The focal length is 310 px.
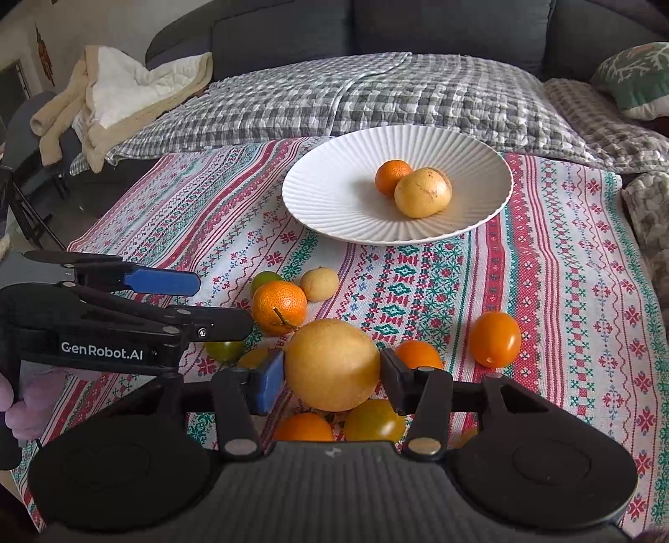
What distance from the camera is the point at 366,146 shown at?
32.8cm

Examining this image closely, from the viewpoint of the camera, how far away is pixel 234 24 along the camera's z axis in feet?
2.654

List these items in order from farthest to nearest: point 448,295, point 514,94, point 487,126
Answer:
1. point 514,94
2. point 487,126
3. point 448,295

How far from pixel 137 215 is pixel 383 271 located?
1.306 ft

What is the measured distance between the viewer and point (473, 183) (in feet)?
0.833

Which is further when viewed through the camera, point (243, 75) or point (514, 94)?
point (243, 75)

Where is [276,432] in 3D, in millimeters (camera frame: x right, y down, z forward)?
(-30, 80, 153)

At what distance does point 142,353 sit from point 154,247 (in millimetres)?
278

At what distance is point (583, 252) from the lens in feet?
0.664

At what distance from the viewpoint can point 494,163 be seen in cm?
24.9

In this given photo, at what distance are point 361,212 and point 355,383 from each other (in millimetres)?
189

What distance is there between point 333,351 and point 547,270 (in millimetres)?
178

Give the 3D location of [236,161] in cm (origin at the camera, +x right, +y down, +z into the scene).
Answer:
(-14.8, -18.9, 43.9)

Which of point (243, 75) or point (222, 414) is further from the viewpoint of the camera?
point (243, 75)

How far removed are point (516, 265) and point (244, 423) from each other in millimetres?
212

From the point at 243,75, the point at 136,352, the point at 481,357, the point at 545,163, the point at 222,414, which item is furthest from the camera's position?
the point at 243,75

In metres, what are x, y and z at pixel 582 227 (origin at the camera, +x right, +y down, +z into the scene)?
(0.237, -0.054, 0.220)

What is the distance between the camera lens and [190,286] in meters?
0.202

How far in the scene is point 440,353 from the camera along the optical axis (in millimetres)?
181

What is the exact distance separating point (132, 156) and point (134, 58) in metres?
1.107

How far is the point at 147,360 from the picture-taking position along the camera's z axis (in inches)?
4.05

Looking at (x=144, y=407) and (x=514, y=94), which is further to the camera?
(x=514, y=94)

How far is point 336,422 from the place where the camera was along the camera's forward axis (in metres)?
0.165
